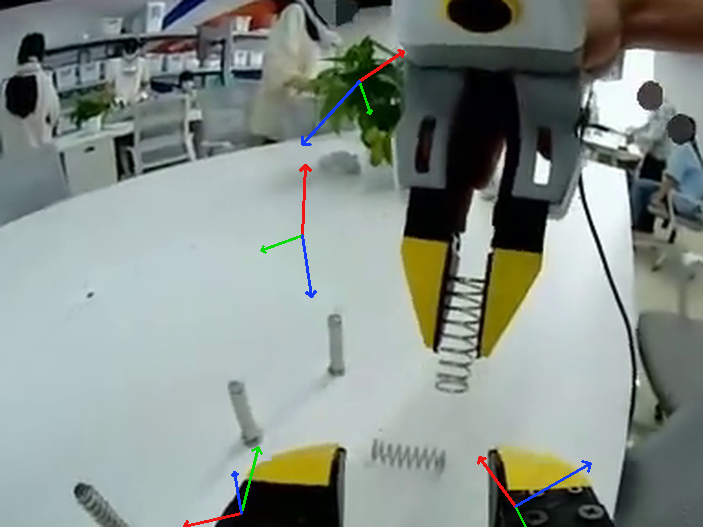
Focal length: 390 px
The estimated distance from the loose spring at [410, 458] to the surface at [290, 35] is 1580mm.
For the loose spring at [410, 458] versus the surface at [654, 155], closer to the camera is the loose spring at [410, 458].
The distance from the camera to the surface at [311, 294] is 448mm.
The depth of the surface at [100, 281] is 465mm.
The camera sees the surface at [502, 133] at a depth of 166mm.
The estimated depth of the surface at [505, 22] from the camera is 113mm.
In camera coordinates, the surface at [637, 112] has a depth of 2505mm.
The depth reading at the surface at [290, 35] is 1379mm.
